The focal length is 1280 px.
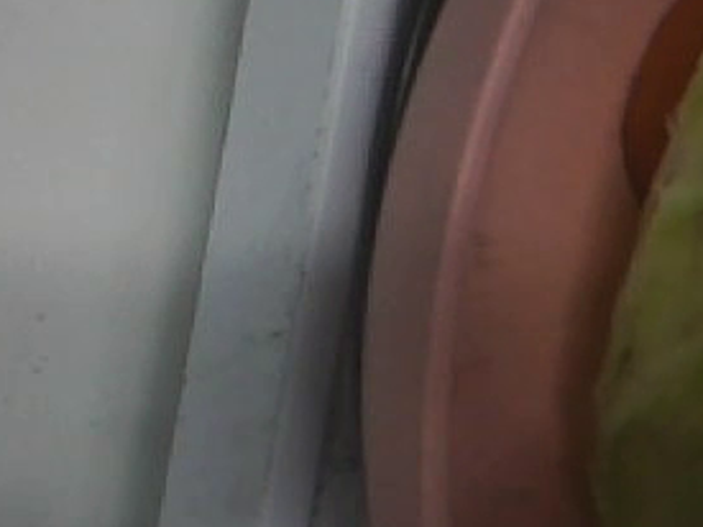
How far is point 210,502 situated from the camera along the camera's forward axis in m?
0.179

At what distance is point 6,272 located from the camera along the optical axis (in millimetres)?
199

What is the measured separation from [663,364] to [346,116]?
0.177 ft

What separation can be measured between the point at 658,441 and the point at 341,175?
0.056 m

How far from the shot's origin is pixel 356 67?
0.546 feet

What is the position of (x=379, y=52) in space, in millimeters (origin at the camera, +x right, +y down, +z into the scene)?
(4, -28, 168)

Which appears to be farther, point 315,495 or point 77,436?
point 77,436

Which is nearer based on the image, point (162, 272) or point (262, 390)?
point (262, 390)

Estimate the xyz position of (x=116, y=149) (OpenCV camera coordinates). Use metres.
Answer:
(-0.038, -0.018, 0.205)

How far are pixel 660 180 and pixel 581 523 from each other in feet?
0.159

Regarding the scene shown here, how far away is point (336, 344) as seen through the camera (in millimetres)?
173

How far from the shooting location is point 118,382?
8.33 inches

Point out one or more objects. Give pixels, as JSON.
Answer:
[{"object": "pink plate", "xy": [492, 298]}]

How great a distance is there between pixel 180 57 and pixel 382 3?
0.170 ft

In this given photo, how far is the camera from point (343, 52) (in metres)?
0.166

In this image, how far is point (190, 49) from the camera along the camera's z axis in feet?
0.685

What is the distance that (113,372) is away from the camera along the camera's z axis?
8.29 inches
